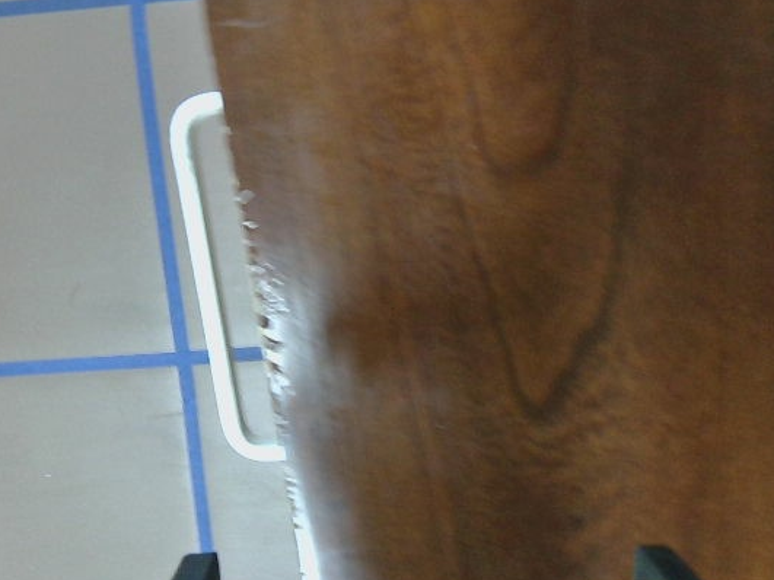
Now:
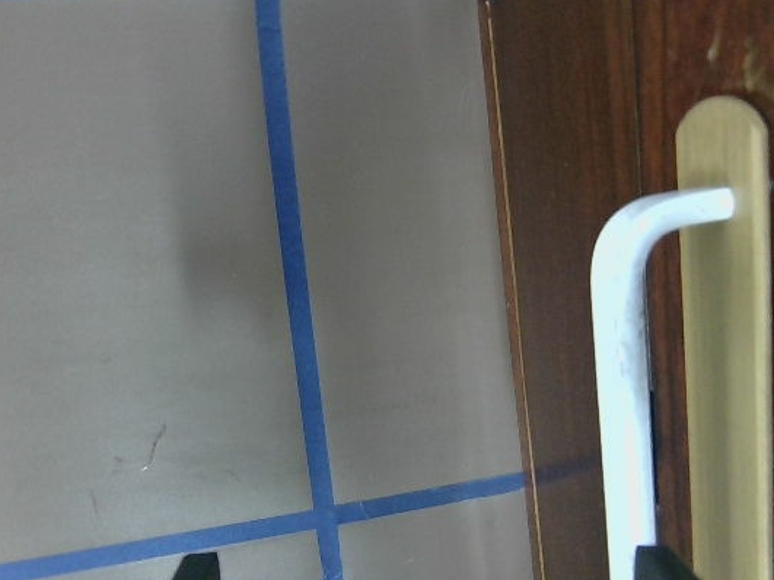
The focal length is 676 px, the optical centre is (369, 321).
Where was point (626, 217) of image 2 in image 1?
[191, 108]
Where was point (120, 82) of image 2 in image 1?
[57, 64]
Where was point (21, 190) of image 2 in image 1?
[0, 129]
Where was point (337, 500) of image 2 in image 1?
[190, 348]
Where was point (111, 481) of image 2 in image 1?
[48, 316]
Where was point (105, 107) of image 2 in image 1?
[48, 79]
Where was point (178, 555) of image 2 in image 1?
[88, 372]
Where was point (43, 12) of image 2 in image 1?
[15, 24]
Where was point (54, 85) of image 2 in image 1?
[20, 67]
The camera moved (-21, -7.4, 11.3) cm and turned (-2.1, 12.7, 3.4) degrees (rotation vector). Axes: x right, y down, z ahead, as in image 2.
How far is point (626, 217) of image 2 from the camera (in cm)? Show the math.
Same point in image 1: (191, 108)
Lens distortion: small
Corrected for the turn = (191, 108) rotated by (2.1, -12.7, -3.4) degrees = (-1, 76)
Disparity in x = -1 − 626 = -627 px
Pixels from centre = -1 − 369 = -370 px
Depth = (focal length × move right − pixels from centre × move ahead) ÷ disparity = (676 × (-21) − (-370) × 11.3) ÷ (-627) = (-14196 − (-4181)) ÷ (-627) = -10015 ÷ (-627) = 16.0 cm
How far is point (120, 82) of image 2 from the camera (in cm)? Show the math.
Same point in image 1: (57, 64)
Lens distortion: small
Corrected for the turn = (57, 64) rotated by (2.1, -12.7, -3.4) degrees = (-176, 21)
Disparity in x = -176 − 120 = -296 px
Pixels from centre = -176 − 369 = -545 px
Depth = (focal length × move right − pixels from centre × move ahead) ÷ disparity = (676 × (-21) − (-545) × 11.3) ÷ (-296) = (-14196 − (-6158.5)) ÷ (-296) = -8037.5 ÷ (-296) = 27.2 cm
